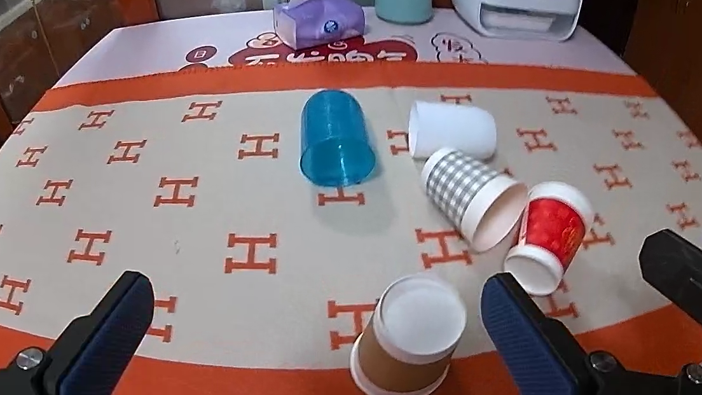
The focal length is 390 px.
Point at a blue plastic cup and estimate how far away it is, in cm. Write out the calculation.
Pixel: (337, 157)
Edge pixels: (337, 90), (337, 186)
Apparent size = 186 - 90 = 96 px
True size ~ 10.4 cm
Distance from the camera = focal length * true size / apparent size = 390 * 10.4 / 96 = 42.2 cm
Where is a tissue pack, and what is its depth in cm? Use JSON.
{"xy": [323, 20], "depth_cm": 61.7}
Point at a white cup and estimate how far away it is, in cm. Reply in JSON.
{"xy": [436, 126], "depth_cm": 38.3}
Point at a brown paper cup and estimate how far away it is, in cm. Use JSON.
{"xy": [404, 350], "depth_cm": 19.1}
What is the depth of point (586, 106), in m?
0.489
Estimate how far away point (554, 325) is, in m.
0.076
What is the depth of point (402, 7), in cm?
67.8
